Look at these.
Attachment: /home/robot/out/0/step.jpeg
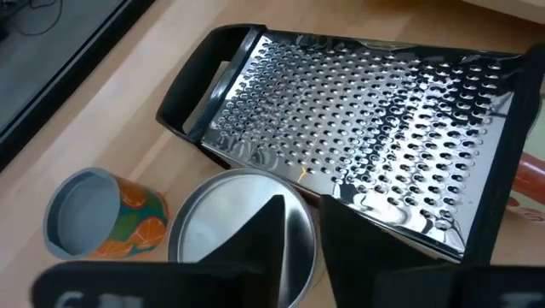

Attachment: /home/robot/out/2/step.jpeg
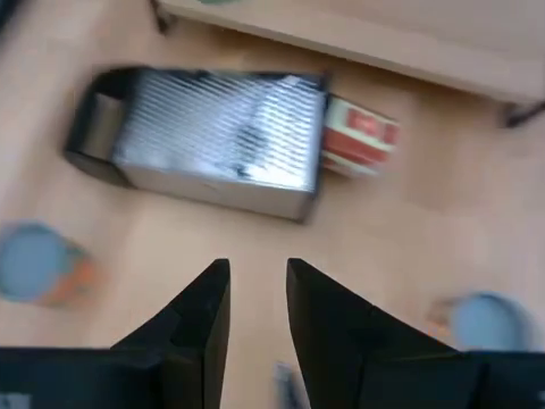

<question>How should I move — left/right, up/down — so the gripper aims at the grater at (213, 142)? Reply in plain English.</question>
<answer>Move 0.02 m to the left and 0.00 m up.</answer>
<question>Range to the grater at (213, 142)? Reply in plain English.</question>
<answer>Looks like 0.31 m.</answer>
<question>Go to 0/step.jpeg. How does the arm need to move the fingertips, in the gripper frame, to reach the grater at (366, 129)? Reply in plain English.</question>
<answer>The fingertips need to go 0.04 m to the right, 0.02 m up and 0.06 m forward.</answer>
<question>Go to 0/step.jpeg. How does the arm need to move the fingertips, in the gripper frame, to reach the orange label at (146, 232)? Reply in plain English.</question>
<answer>The move is 0.11 m to the left, 0.07 m down and 0.08 m forward.</answer>
